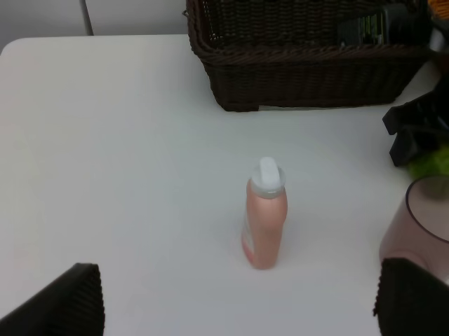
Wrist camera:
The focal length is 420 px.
1. After the wrist spins the camera half a turn around its viewing axis, where would the pink bottle at <265, 216> be relative to the mauve cup: right or left?
right
2. Which direction, right or left, do you sweep the mauve cup to get it farther from the gripper, as the camera sees it?
right
